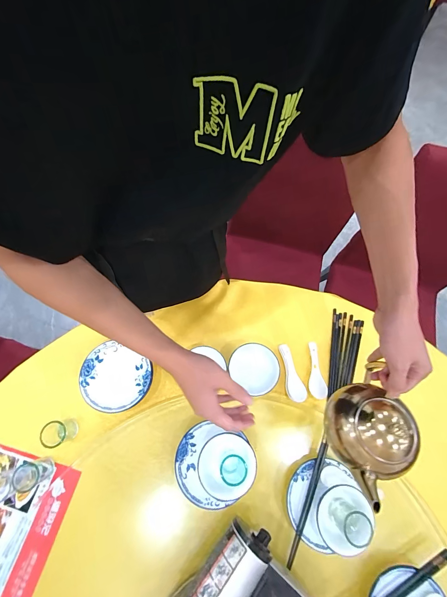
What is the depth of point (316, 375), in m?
0.655
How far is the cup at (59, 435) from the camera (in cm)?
58.1
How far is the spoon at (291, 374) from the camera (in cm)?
65.2
